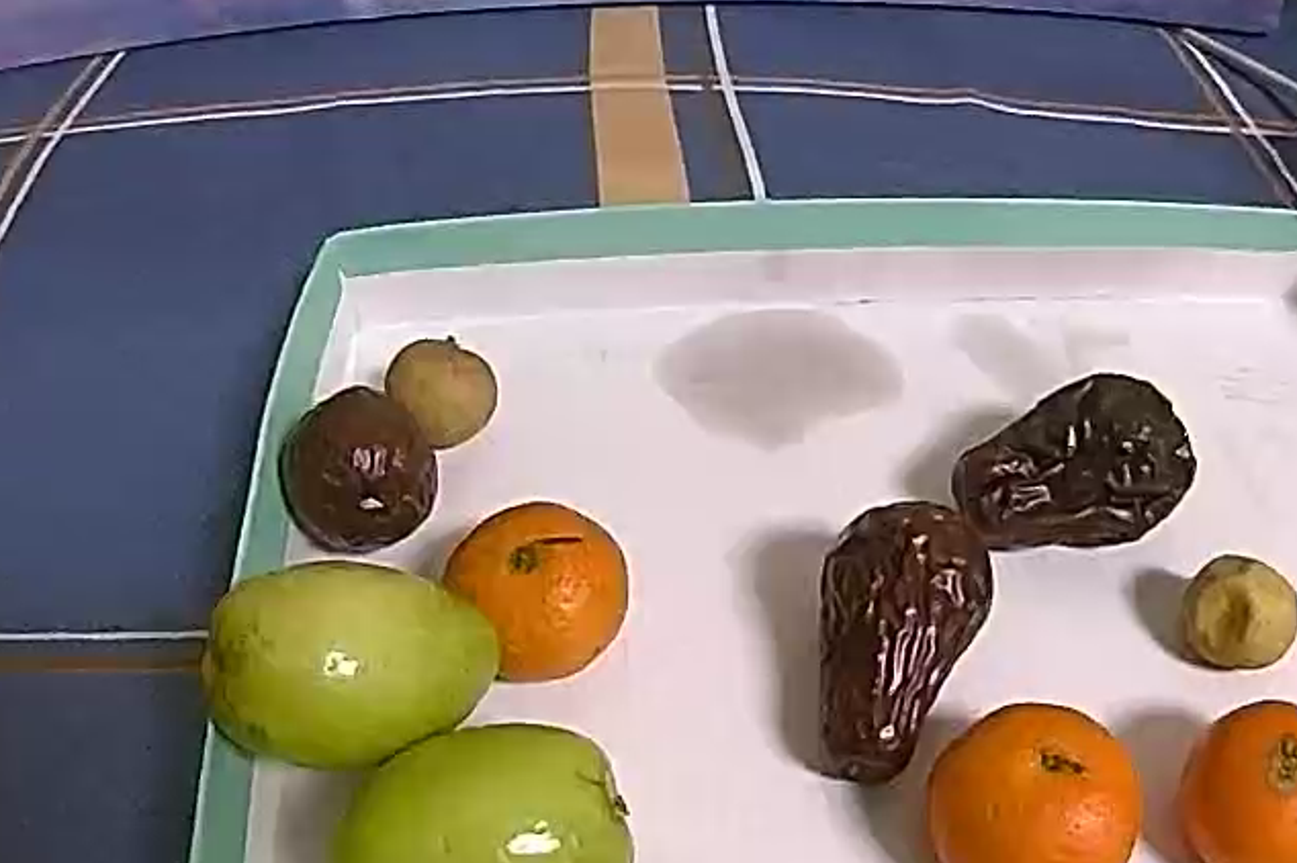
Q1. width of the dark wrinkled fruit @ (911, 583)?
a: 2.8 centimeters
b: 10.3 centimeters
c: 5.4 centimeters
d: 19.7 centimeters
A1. a

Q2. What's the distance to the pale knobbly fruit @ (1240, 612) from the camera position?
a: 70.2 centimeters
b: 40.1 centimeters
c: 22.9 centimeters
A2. c

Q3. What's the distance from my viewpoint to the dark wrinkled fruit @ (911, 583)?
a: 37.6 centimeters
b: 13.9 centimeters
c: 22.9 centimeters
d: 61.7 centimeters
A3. c

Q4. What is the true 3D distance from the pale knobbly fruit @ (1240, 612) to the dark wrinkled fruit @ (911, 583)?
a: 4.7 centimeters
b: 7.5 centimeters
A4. b

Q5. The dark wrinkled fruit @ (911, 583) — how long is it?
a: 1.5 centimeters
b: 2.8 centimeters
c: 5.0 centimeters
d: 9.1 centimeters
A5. c

